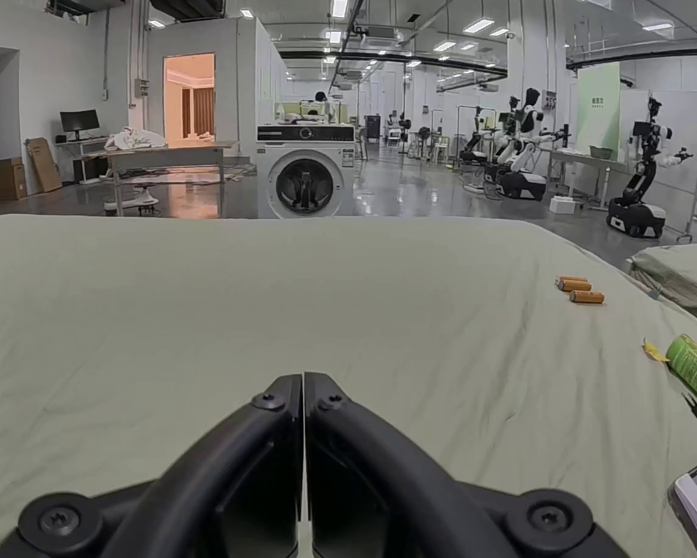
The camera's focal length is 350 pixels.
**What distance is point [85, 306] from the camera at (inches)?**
18.4 in

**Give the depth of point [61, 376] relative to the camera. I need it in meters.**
0.321 m

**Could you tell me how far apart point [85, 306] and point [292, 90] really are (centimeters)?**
807.4 cm

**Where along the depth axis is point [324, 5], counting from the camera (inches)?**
266.7 in

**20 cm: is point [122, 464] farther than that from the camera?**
yes

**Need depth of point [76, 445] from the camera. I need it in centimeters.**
24.7 cm

